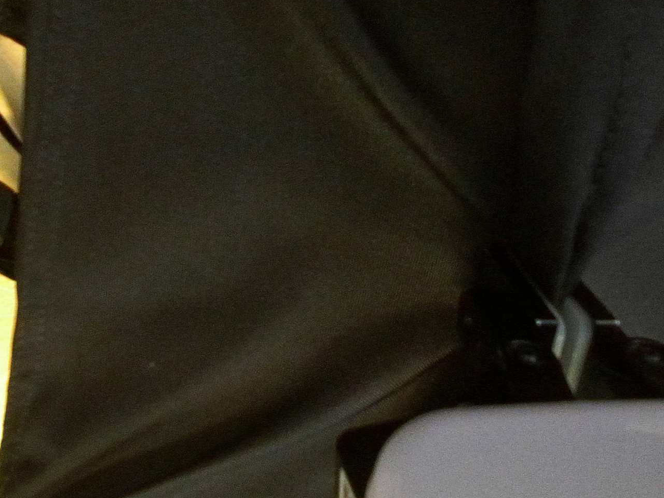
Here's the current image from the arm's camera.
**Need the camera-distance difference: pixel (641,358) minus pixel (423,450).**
~1.6 inches

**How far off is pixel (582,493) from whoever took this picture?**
~2.8 inches

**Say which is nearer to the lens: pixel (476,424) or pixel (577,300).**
pixel (476,424)

